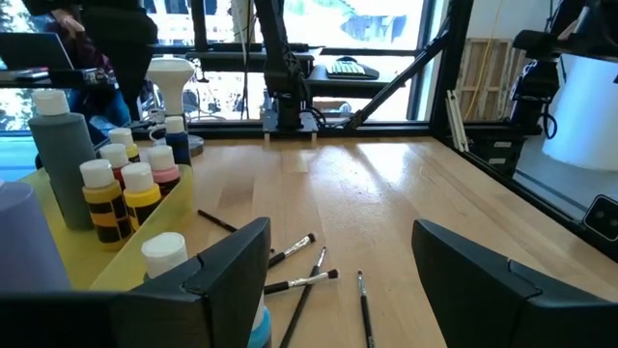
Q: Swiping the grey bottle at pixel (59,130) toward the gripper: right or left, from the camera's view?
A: Right.
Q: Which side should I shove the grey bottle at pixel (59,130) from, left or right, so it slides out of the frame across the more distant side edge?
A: Left.
